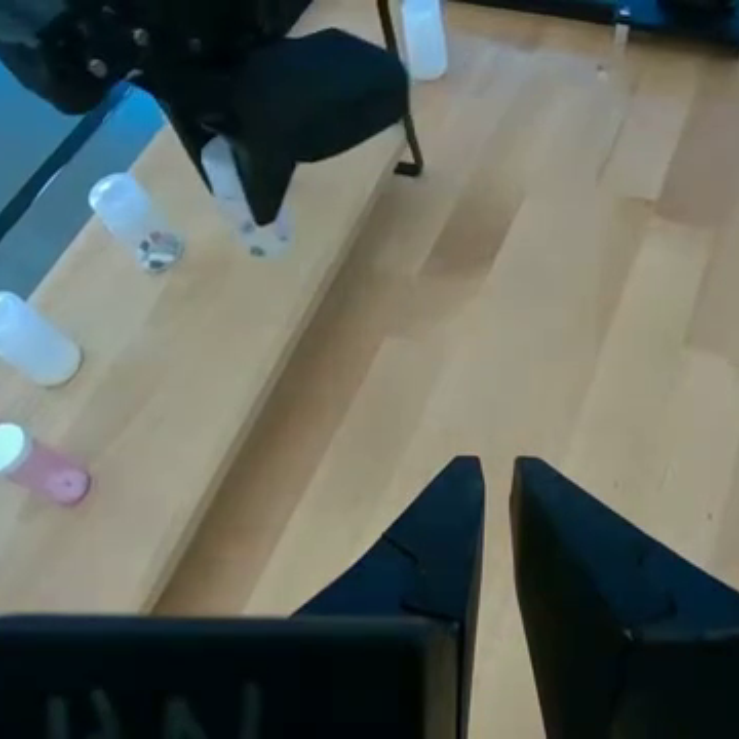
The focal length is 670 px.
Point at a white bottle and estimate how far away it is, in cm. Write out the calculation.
Location: (9, 327)
Edges: (6, 361), (41, 318)
Span in pixels = sqrt((41 - 6)^2 + (361 - 318)^2) = 55 px
Actual span ≈ 3.2 cm
Distance from the camera = focal length * actual span / span in pixels = 670 * 3.2 / 55 = 39.0 cm
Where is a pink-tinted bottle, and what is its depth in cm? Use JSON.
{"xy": [9, 454], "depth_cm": 32.9}
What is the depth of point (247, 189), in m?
0.317
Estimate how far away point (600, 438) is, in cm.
40.8
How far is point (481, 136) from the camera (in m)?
0.543
